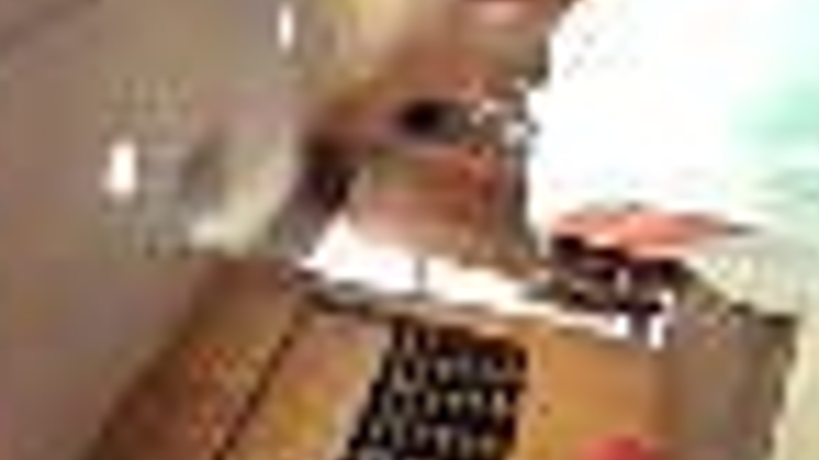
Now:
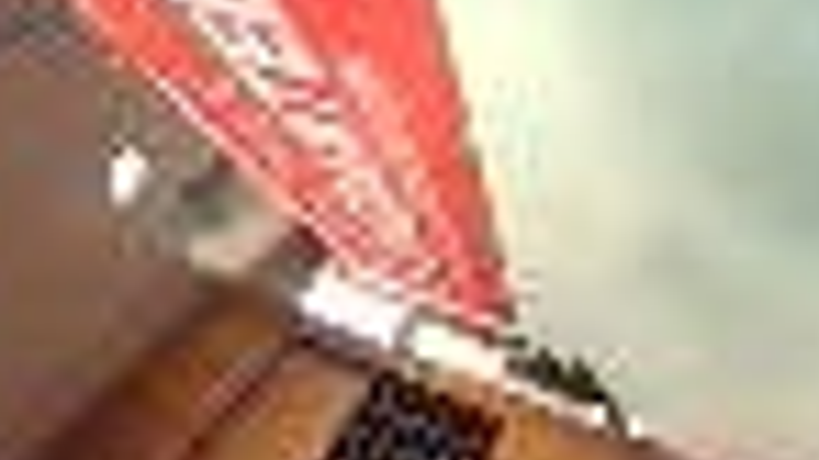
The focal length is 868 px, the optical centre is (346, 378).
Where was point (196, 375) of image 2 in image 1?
[223, 353]
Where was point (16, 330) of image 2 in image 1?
[45, 341]
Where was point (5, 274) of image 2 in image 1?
[25, 289]
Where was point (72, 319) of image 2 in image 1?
[97, 320]
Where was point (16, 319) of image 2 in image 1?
[43, 330]
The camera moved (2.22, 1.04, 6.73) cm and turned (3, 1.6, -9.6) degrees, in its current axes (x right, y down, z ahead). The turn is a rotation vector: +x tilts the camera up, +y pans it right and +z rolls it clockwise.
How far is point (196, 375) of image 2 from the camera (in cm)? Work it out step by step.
In image 1: (223, 353)
Lens distortion: small
With the camera's turn undone = (223, 353) rotated by (-3, -1.6, 9.6) degrees = (200, 376)
Disparity in x = 200 − 196 = 4 px, too small to triangulate
Depth ≈ 475.4 cm
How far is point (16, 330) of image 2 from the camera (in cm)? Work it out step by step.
In image 1: (45, 341)
Lens distortion: too large to triangulate
Depth ≈ 363.0 cm
